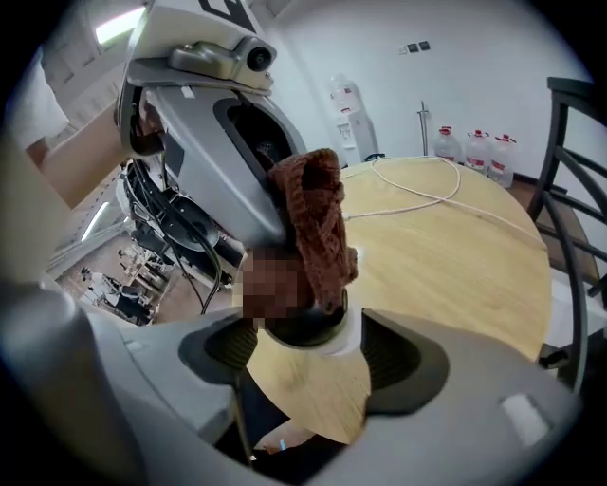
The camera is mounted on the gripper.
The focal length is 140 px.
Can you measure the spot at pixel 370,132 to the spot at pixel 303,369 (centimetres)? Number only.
204.0
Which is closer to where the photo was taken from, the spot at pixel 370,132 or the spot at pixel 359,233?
spot at pixel 359,233
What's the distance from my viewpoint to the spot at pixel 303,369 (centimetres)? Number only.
12.1
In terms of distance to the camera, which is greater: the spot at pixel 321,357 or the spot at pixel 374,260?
spot at pixel 374,260
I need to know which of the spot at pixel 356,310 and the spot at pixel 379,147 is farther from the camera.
spot at pixel 379,147
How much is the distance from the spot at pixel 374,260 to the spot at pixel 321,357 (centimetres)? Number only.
13.2
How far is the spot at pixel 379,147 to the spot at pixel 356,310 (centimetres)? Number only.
200.2
